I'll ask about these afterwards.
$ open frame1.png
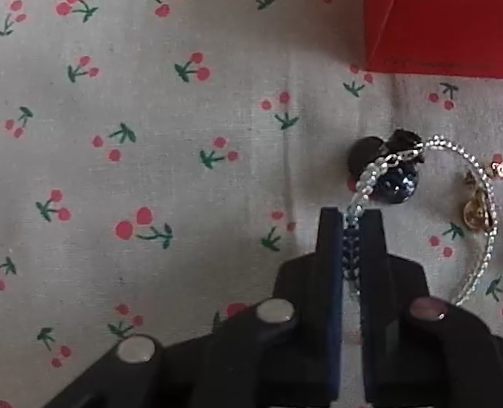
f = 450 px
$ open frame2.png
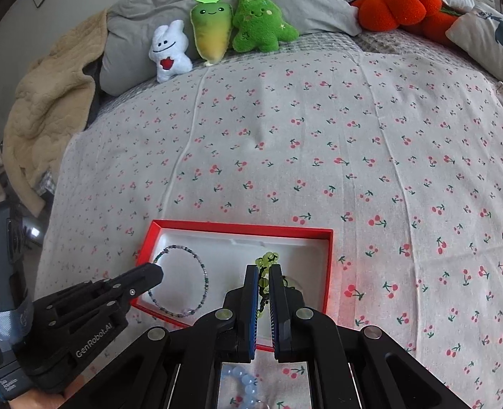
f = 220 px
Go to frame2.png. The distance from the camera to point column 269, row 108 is 306 millimeters.
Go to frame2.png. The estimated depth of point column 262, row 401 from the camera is 139 millimeters.
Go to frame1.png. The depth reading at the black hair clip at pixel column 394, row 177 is 134 millimeters.
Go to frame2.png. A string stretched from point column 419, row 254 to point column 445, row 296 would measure 53 millimeters.
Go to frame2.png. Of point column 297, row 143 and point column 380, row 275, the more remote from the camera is point column 297, row 143.
